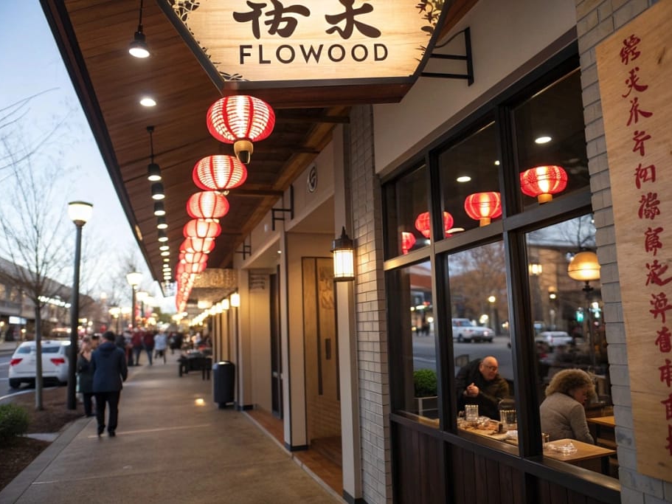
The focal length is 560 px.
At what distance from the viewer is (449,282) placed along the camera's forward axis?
14.3 ft

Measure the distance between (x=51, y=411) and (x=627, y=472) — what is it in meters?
11.5

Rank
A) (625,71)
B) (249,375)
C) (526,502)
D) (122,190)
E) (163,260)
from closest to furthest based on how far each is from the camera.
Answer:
(625,71) → (526,502) → (122,190) → (249,375) → (163,260)

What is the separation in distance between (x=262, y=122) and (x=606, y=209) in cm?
257

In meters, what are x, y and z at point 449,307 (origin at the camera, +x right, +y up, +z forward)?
(0.89, -0.43, 4.36)

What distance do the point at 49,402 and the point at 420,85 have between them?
12.1 meters

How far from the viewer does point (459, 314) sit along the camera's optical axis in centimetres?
483

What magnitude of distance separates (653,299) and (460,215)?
2.01m

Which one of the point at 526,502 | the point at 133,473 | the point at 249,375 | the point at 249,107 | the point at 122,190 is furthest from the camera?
the point at 249,375

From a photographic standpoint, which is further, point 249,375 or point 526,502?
point 249,375

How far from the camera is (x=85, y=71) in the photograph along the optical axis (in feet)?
15.6

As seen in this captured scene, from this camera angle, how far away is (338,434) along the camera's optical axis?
8789mm

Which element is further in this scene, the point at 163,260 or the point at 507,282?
the point at 163,260

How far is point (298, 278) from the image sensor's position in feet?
27.6

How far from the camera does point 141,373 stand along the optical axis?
77.3 ft

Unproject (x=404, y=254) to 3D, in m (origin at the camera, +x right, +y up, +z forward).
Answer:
(0.59, -0.03, 4.81)

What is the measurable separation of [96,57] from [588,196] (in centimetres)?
418

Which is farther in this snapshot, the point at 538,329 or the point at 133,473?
the point at 133,473

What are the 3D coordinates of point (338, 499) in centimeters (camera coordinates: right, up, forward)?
(3, -254, 572)

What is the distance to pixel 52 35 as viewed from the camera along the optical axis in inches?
165

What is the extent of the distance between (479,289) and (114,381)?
634 centimetres

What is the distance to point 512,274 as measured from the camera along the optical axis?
11.0 feet

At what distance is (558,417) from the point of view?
3.79 m
